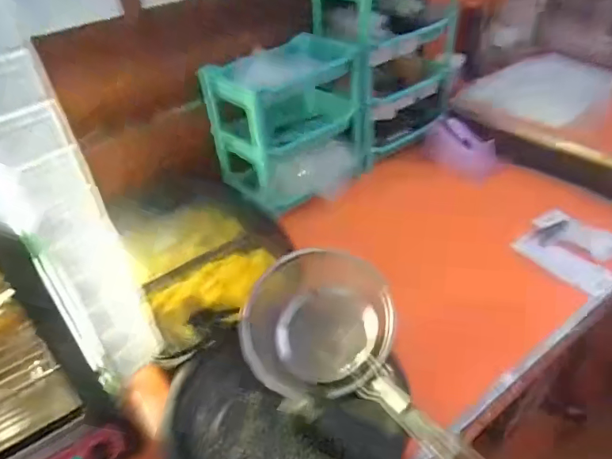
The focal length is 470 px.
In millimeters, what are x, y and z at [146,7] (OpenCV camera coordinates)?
(-290, -404, 851)

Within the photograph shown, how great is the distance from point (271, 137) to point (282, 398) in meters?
0.54

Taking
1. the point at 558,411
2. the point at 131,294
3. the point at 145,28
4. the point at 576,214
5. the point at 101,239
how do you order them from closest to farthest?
the point at 101,239
the point at 131,294
the point at 145,28
the point at 576,214
the point at 558,411

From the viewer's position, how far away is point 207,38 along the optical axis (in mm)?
963

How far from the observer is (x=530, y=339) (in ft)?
2.65

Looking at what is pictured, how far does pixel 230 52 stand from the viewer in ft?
3.30

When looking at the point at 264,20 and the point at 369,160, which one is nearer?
the point at 264,20

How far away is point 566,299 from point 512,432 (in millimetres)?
631

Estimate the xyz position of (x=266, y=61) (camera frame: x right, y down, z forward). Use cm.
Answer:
(-9.0, -38.1, 105.6)

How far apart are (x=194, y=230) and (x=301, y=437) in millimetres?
521

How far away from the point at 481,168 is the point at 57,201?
2.886 ft

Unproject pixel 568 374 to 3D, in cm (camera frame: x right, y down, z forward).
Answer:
(70.8, 39.2, 126.1)

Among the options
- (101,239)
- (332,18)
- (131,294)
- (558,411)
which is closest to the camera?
(101,239)

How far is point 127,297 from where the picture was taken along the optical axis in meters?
0.53

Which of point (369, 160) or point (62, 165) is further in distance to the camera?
point (369, 160)

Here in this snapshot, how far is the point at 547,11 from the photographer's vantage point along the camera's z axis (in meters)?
1.39

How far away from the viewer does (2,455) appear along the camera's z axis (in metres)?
0.55

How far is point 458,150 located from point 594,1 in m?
0.70

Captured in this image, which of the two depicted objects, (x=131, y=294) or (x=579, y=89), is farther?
(x=579, y=89)

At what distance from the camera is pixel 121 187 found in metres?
0.95

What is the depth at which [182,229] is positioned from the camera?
99.1 centimetres

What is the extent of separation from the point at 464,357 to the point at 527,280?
18.0 centimetres

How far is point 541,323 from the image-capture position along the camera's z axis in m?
0.80
